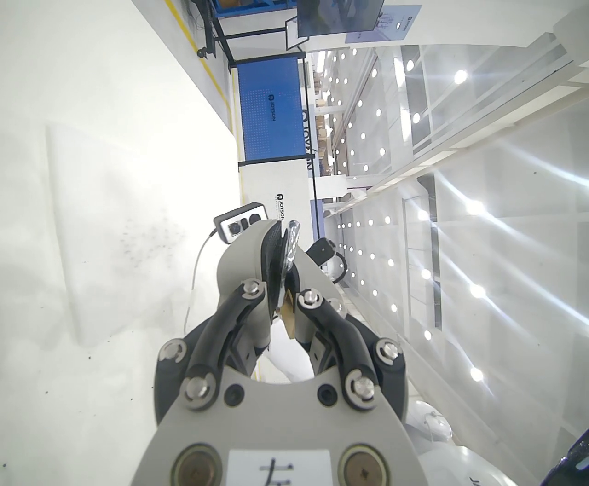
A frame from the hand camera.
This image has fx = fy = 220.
Distance of the surface at (191, 29) relative to the surface at (364, 27)?
About 189 cm apart.
From the camera's point of view, how much farther is the surface at (440, 256) than the surface at (95, 171)?
456 cm more distance.
For this image, is the camera closer to the surface at (100, 464) or not, when compared with the surface at (364, 27)? (Y/N)
Y
The surface at (348, 248) is how far from the camera?
Looks like 696 cm.
